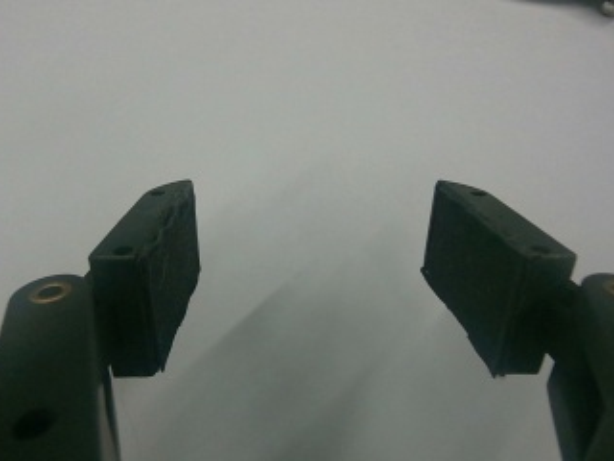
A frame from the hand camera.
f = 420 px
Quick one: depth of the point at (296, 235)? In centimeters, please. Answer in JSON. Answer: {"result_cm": 13.7}
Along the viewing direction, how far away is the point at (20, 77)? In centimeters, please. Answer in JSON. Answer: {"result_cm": 18.1}
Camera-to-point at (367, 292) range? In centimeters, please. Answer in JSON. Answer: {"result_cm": 12.6}
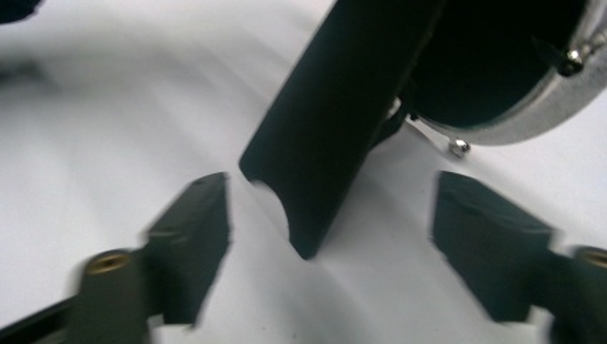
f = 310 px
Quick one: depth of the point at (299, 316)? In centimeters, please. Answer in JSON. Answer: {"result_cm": 13.2}
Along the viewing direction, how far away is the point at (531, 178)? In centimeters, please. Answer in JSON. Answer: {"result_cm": 17.8}
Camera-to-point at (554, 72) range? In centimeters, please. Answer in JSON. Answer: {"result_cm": 9.5}
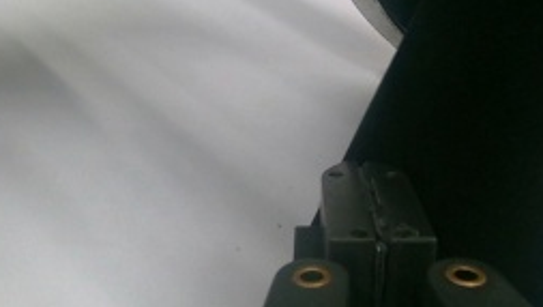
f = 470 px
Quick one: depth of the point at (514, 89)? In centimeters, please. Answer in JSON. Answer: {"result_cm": 7.9}
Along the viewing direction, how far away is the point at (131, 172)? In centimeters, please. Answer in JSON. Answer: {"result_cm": 16.6}
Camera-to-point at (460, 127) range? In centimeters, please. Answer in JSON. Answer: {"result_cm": 8.2}
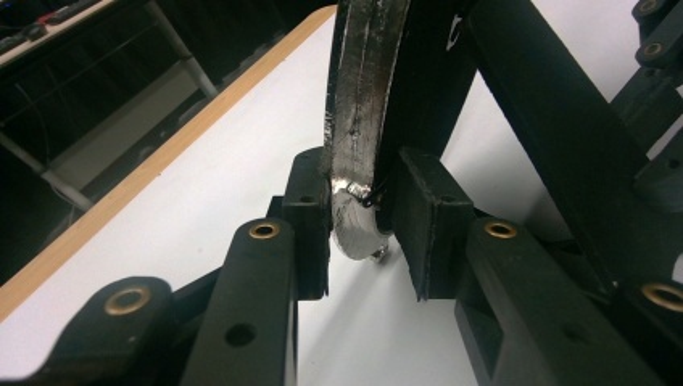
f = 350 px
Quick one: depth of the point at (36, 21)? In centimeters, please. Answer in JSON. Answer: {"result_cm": 101.6}
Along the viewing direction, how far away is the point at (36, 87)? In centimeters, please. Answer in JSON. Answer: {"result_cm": 132.4}
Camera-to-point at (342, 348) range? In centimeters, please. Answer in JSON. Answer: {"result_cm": 16.0}
